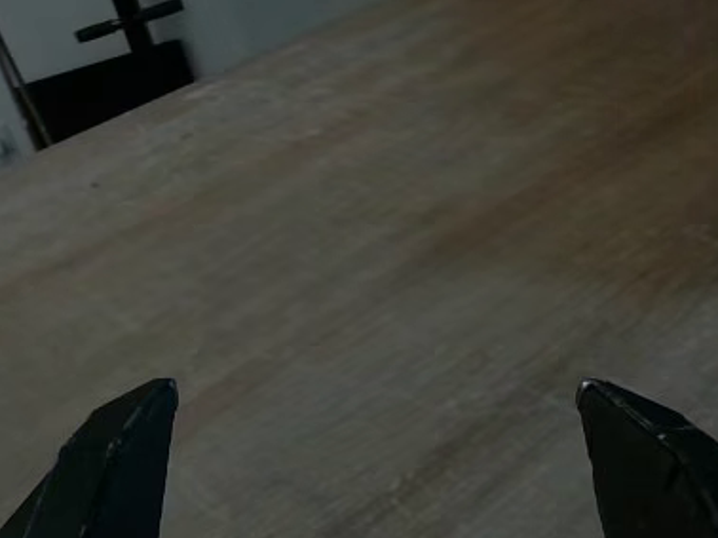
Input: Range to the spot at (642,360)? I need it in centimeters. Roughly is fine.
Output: 25 cm
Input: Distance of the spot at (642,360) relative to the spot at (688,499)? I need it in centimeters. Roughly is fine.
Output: 18 cm
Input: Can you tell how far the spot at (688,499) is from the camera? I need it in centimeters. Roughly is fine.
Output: 8 cm
